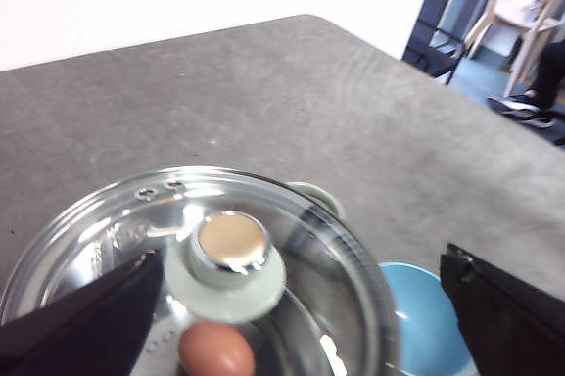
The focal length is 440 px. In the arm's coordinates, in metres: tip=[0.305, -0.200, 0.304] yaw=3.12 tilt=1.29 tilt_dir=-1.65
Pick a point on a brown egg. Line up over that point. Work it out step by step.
Brown egg: pixel (215, 355)
Where the gripper would land: below the image
Error right in the image ≈ -0.023 m
Error up in the image ≈ 0.093 m
Image right, in the arm's axes = (cos(yaw), sin(yaw)) = (cos(3.12), sin(3.12)) = (-1.000, 0.022)
Image up, in the arm's axes = (-sin(yaw), cos(yaw)) = (-0.022, -1.000)
Move = error right * image right + error up * image up = -0.023 * (-1.000, 0.022) + 0.093 * (-0.022, -1.000) = (0.021, -0.094) m
Target = tip + move = (0.305, -0.200) + (0.021, -0.094) = (0.326, -0.294) m
Length of the move = sqrt(0.021^2 + (-0.094)^2) = 0.096 m
Lined up already (within 0.02 m)? 0.096 >= 0.02, so no
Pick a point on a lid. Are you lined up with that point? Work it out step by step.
Lid: pixel (325, 349)
Where the gripper would land: below the image
Error right in the image ≈ 0.058 m
Error up in the image ≈ 0.109 m
Image right, in the arm's axes = (cos(yaw), sin(yaw)) = (cos(3.12), sin(3.12)) = (-1.000, 0.022)
Image up, in the arm's axes = (-sin(yaw), cos(yaw)) = (-0.022, -1.000)
Move = error right * image right + error up * image up = 0.058 * (-1.000, 0.022) + 0.109 * (-0.022, -1.000) = (-0.060, -0.108) m
Target = tip + move = (0.305, -0.200) + (-0.060, -0.108) = (0.245, -0.308) m
Length of the move = sqrt((-0.060)^2 + (-0.108)^2) = 0.124 m
Lined up (within 0.02 m)? 0.124 >= 0.02, so no
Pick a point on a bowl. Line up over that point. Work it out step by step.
Bowl: pixel (436, 360)
Where the gripper would land: below the image
Error right in the image ≈ 0.028 m
Error up in the image ≈ -0.026 m (measured parallel to the ground, though from here the point appears above the landing spot)
Image right, in the arm's axes = (cos(yaw), sin(yaw)) = (cos(3.12), sin(3.12)) = (-1.000, 0.022)
Image up, in the arm's axes = (-sin(yaw), cos(yaw)) = (-0.022, -1.000)
Move = error right * image right + error up * image up = 0.028 * (-1.000, 0.022) + (-0.026) * (-0.022, -1.000) = (-0.027, 0.027) m
Target = tip + move = (0.305, -0.200) + (-0.027, 0.027) = (0.278, -0.173) m
Length of the move = sqrt((-0.027)^2 + 0.027^2) = 0.038 m
Lined up already (within 0.02 m)? 0.038 >= 0.02, so no
